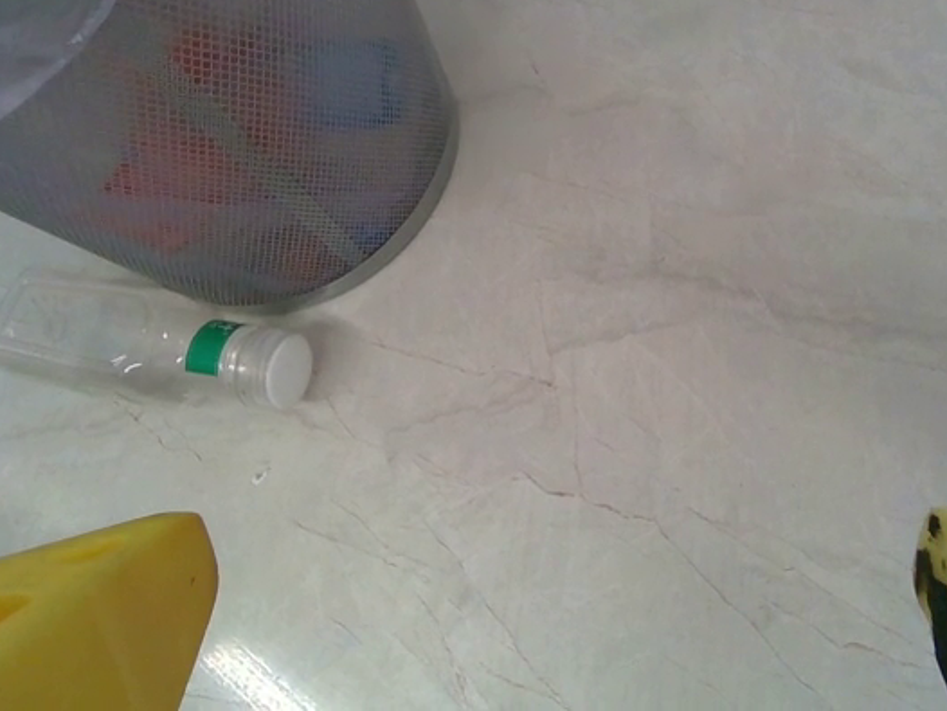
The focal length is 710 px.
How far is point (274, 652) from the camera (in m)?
0.331
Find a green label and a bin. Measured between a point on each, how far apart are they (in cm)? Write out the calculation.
Green label: pixel (209, 341), depth ≈ 34.7 cm
Bin: pixel (242, 139), depth ≈ 28.4 cm
Difference in the image plane ≈ 9.7 cm
Depth difference = 34.7 - 28.4 = 6.3 cm
Straight-line distance = √(difference in the image plane² + depth difference²) = √(9.7² + 6.3²) = 11.6 cm
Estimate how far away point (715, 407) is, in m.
0.337
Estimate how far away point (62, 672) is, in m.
0.067
